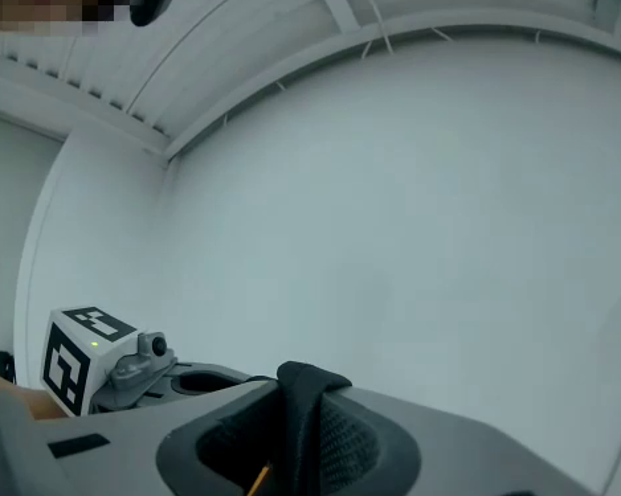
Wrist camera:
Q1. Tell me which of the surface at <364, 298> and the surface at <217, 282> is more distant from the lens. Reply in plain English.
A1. I'd go with the surface at <217, 282>.

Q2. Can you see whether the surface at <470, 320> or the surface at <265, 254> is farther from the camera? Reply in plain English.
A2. The more distant is the surface at <265, 254>.

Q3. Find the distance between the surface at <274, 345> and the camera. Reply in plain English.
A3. Its depth is about 31.2 inches.

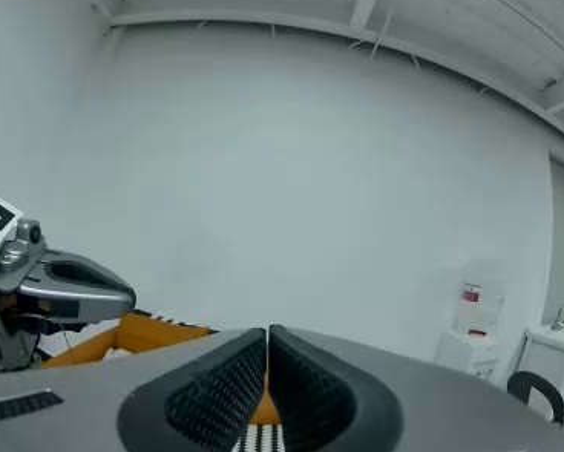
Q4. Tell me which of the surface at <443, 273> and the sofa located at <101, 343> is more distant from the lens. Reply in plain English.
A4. I'd go with the surface at <443, 273>.

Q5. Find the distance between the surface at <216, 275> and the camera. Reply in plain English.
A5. Its depth is about 55.1 inches.

